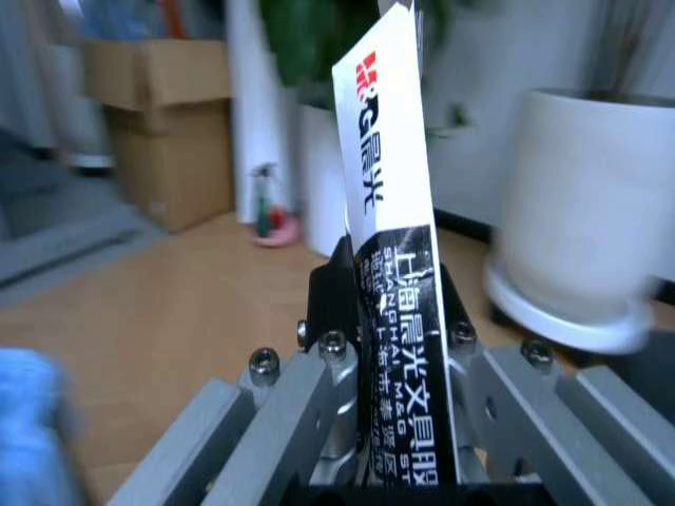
Q: Give me the depth of point (647,203).
A: 0.73 metres
Q: Check: point (533,67) nearer than 0.62 metres to camera? Reply YES or NO.
A: NO
Q: How far away does point (487,92) sit from the point where this was shot?
A: 1.31 metres
Q: Guess how far point (117,227) is from the lens.
A: 1.31 metres
